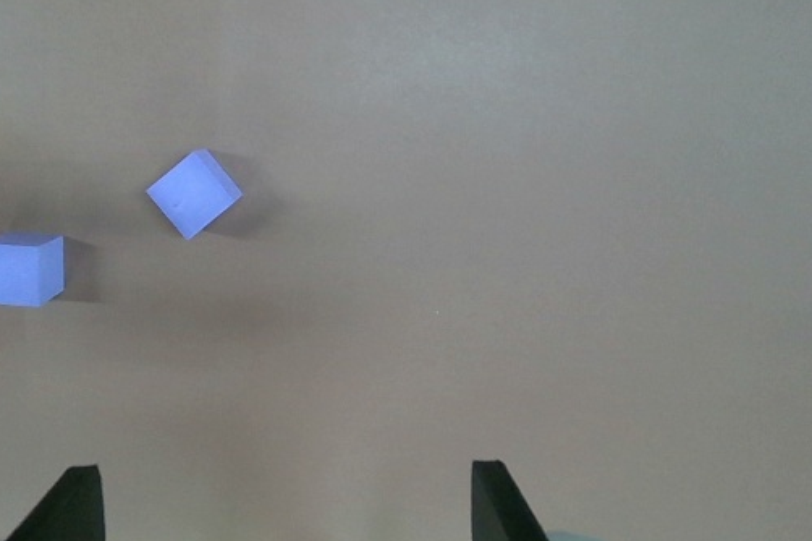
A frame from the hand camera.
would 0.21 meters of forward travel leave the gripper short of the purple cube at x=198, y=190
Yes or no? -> Yes
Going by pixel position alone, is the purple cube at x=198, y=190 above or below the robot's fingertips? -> Above
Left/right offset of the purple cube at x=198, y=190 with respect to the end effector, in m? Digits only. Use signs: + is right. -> -0.106
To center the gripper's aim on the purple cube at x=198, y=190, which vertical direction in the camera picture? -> up
